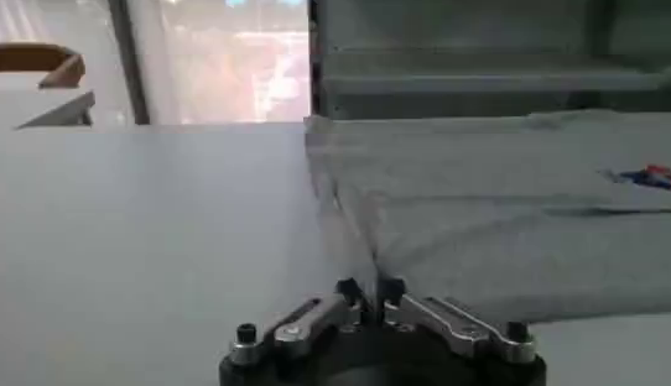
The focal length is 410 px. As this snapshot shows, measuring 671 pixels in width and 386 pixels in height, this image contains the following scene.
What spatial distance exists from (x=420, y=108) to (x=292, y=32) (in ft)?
1.782

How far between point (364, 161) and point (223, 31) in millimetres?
1328

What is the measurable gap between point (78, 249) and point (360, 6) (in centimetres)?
121.9

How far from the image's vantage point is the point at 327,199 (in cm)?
31.3

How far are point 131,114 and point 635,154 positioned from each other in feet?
5.528

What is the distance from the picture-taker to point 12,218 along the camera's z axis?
295mm

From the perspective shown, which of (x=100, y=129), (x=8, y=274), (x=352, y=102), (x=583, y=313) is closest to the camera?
(x=583, y=313)

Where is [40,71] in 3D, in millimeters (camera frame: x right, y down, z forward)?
(-995, -411, 1380)

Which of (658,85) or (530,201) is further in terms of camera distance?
(658,85)

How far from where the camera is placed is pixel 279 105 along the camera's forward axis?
1.610 m

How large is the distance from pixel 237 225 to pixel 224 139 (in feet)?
0.601

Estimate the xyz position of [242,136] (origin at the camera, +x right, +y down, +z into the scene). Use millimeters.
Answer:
(-102, -62, 449)

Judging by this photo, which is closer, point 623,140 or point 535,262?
point 535,262

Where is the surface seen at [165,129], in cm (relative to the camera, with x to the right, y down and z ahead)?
(-19.5, -7.3, 47.0)

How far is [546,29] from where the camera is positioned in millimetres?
1329

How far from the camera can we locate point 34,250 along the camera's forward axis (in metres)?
0.259

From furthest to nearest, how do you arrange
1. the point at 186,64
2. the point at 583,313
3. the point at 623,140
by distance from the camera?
the point at 186,64
the point at 623,140
the point at 583,313

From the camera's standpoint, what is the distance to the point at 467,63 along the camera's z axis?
114.7 cm

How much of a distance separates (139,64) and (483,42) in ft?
4.128

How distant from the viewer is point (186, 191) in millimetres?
331

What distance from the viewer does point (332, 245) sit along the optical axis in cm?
26.1

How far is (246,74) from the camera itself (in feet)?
5.127

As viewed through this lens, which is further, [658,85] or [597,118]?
[658,85]
